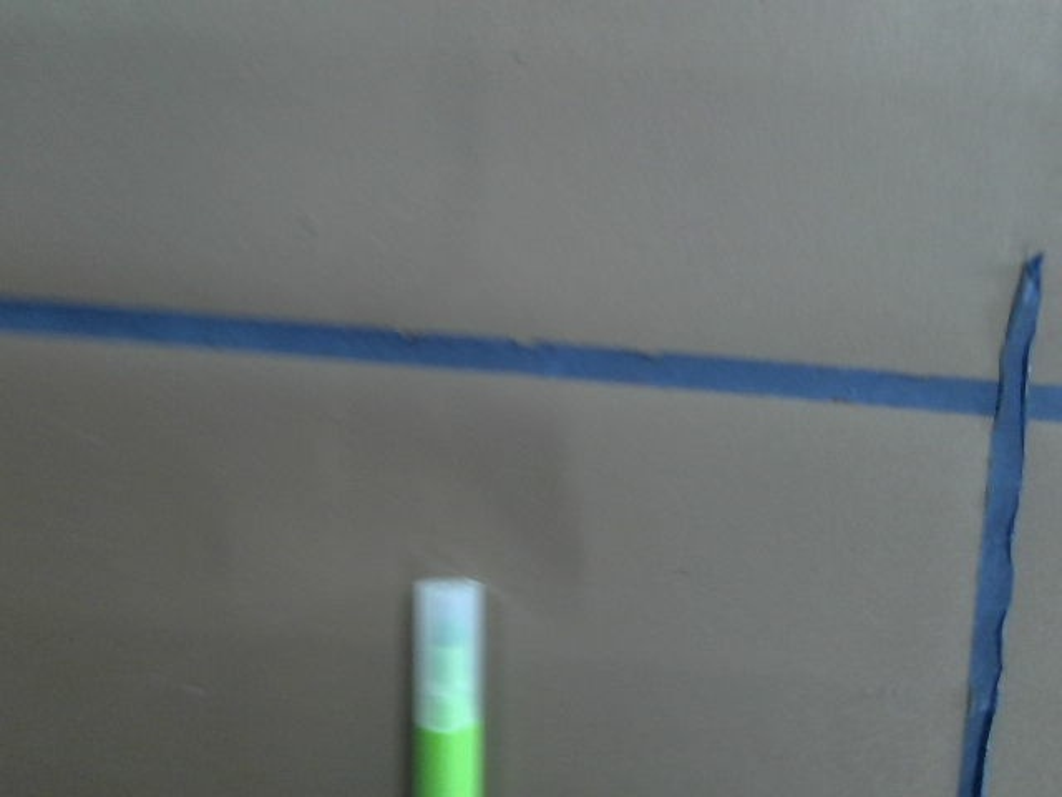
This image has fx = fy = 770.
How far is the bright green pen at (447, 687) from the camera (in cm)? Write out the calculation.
True size ≈ 2.0 cm
Edge pixels: (410, 687), (485, 687)
Apparent size = 485 - 410 = 75 px
Distance = focal length × true size / apparent size = 770 × 2.0 / 75 = 20.5 cm
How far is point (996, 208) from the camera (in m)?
0.210
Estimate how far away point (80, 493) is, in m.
0.208
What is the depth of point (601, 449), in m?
0.209
